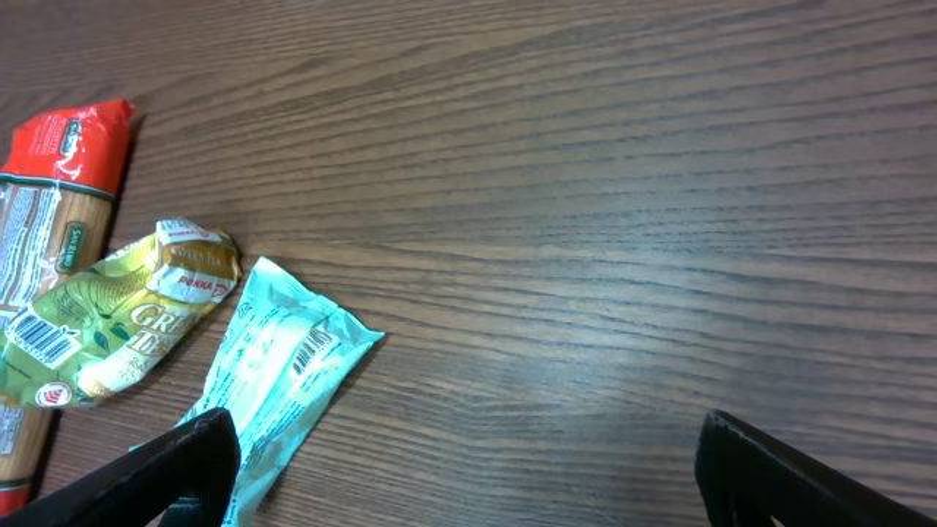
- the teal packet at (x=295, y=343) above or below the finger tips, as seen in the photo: above
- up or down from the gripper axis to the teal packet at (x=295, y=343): down
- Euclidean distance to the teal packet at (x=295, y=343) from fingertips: 16.3 centimeters
